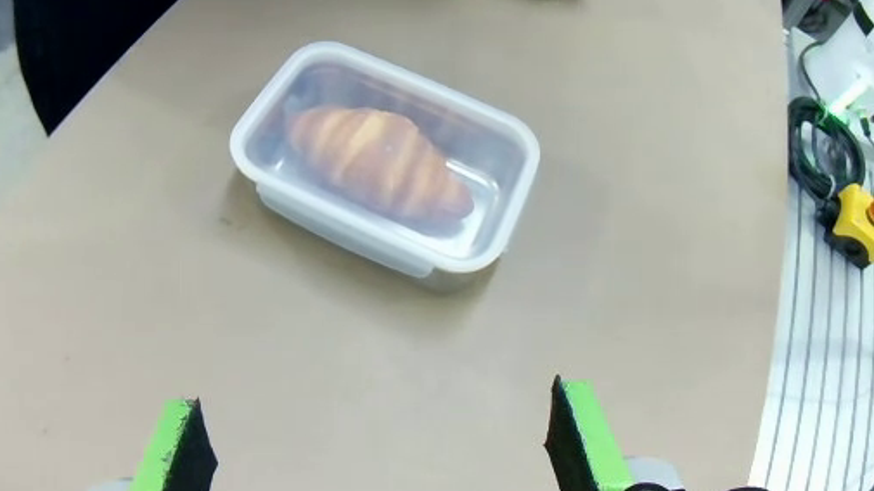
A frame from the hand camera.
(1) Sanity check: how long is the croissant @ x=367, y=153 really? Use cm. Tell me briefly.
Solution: The overall length of the croissant @ x=367, y=153 works out to 14.5 cm.
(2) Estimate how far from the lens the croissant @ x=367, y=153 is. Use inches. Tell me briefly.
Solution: The distance from the camera to the croissant @ x=367, y=153 is 16.9 in.
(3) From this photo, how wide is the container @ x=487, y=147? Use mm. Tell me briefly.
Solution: The true width of the container @ x=487, y=147 is 135 mm.
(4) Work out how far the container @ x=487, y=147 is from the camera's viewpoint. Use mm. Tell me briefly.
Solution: The container @ x=487, y=147 lies at roughly 446 mm from the camera.
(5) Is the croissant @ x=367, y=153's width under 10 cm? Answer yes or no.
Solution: Yes
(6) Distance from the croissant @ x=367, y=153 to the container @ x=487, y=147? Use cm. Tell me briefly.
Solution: distance from the container @ x=487, y=147 to the croissant @ x=367, y=153 is roughly 8.8 cm
